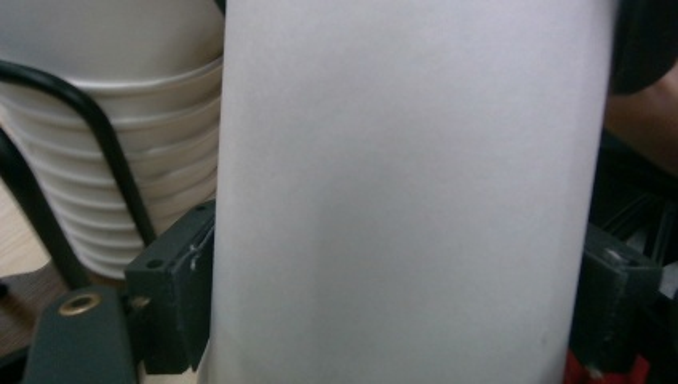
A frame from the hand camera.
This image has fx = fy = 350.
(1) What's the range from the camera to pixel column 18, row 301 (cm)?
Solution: Roughly 16.4 cm.
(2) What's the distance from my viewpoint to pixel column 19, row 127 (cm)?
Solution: Roughly 12.5 cm.
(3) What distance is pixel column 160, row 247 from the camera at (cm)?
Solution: Roughly 7.1 cm.
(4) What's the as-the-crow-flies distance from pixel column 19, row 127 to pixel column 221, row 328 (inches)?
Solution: Roughly 4.7 in.
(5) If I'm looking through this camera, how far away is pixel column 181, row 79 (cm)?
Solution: Roughly 12.4 cm.
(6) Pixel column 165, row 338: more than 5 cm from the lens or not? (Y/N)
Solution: Y.
